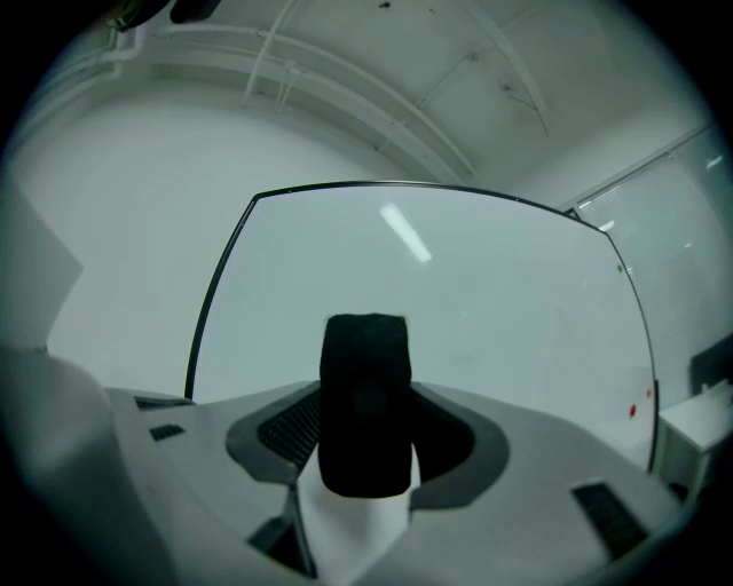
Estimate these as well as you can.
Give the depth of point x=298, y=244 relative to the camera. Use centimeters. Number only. 26.3
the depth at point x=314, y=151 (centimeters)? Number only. 100.4
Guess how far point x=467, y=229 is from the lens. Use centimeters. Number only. 26.9
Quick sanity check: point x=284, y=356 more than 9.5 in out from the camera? nope
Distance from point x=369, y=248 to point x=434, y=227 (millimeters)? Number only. 121
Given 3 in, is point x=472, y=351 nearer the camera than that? nope
